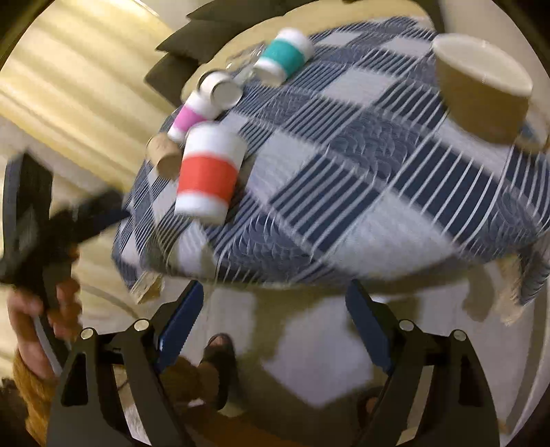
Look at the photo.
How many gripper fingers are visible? Two fingers
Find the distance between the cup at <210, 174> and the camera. 0.189 m.
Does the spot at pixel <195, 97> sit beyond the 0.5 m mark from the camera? No.
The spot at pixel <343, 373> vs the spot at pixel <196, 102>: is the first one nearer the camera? No.
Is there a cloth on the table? Yes, there is.
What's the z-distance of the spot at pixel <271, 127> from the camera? 0.245 m.
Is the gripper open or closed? The gripper is open, with its two fingers apart.
